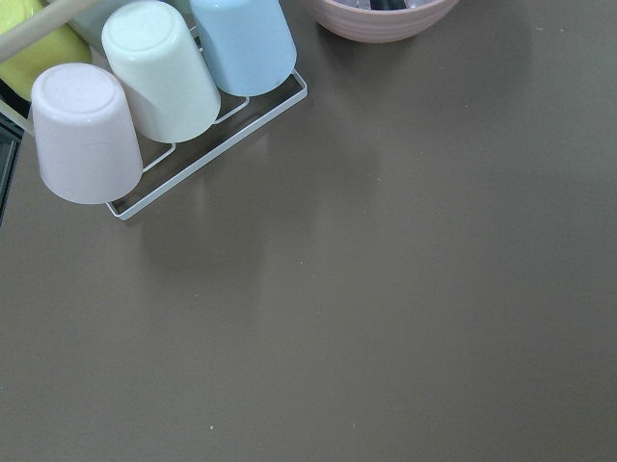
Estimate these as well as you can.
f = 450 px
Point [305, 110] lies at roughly four hundred fifty-four millimetres from the camera.
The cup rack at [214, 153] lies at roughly four hundred forty-one millimetres from the camera.
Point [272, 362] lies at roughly four hundred one millimetres from the camera.
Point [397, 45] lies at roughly four hundred sixty-seven millimetres from the camera.
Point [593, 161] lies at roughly four hundred thirty millimetres from the camera.
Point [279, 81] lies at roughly three hundred sixty-five millimetres from the camera.
